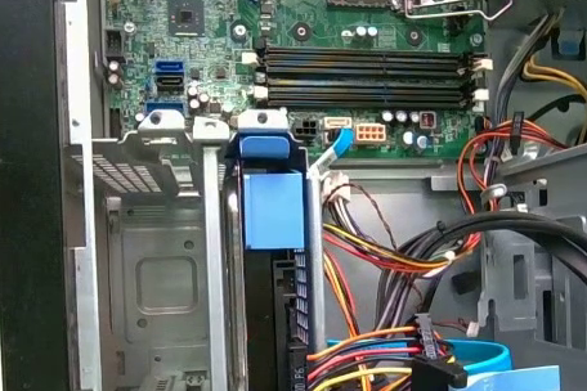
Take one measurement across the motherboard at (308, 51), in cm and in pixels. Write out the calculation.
Physical size ~ 24.7 cm
Endpoints: (104, 51), (482, 51)
Size in the image = 482 - 104 = 378 px
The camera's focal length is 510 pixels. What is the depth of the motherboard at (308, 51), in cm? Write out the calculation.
Depth = focal length * physical size / size in the image = 510 * 24.7 / 378 = 33.3 cm
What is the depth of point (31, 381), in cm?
15.2
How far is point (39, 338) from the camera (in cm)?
15.2
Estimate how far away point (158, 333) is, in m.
0.328
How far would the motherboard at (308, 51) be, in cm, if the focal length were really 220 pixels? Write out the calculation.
Depth = focal length * physical size / size in the image = 220 * 24.7 / 378 = 14.4 cm
